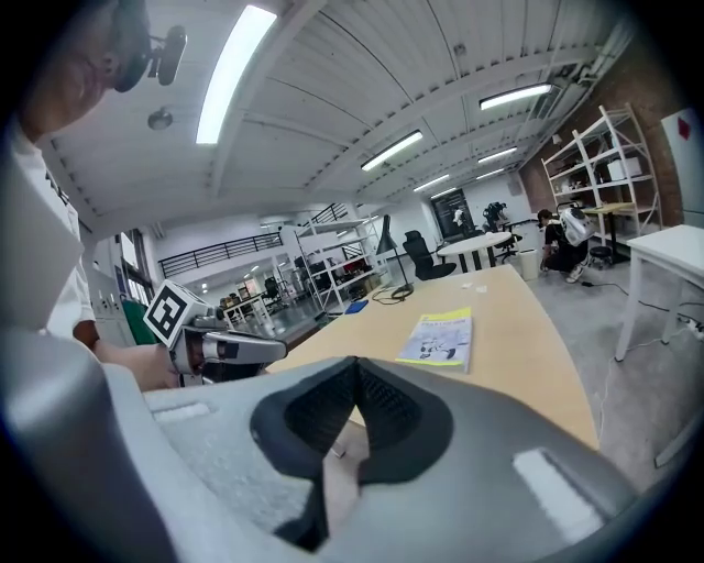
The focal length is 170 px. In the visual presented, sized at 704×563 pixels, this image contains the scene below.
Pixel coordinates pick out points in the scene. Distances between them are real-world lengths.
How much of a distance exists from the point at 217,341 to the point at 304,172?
328.2cm

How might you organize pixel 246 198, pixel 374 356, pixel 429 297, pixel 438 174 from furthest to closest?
1. pixel 438 174
2. pixel 246 198
3. pixel 429 297
4. pixel 374 356

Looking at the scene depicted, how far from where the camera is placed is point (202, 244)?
5.652 m

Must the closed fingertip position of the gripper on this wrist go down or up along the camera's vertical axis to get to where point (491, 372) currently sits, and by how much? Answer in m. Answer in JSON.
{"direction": "down", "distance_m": 0.153}

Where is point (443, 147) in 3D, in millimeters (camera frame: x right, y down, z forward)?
(2023, -2955, 3011)

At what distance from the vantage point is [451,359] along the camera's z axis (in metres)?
0.359

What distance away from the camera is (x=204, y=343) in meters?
0.156

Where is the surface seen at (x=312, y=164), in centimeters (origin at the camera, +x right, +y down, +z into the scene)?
(-73.3, -194.3, 253.3)

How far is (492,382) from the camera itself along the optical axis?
0.250 m

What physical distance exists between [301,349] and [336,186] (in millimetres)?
3926

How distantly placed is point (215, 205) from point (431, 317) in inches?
122.56

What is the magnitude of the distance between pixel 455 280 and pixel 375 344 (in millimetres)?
631

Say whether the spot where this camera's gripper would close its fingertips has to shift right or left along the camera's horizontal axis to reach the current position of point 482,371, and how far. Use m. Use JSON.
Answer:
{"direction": "right", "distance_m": 0.287}

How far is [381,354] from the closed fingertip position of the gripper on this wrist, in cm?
46.3

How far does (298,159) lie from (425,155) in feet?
9.612

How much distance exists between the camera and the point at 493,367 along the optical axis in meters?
0.281

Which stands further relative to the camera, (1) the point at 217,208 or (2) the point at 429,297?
(1) the point at 217,208

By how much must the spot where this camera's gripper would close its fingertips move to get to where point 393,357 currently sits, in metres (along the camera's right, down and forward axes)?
(0.122, 0.194, 0.368)

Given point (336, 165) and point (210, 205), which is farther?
point (336, 165)

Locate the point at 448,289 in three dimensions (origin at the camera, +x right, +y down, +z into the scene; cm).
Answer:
(49.2, 6.9, 82.1)

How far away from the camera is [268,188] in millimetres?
2701

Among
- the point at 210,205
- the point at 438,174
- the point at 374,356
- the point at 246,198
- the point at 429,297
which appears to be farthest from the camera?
the point at 438,174

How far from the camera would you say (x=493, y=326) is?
0.407m

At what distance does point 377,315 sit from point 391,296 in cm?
25.9

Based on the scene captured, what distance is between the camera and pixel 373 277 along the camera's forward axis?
3.757 m

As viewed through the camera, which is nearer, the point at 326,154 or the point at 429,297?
the point at 429,297

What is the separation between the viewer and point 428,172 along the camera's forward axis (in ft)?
14.515
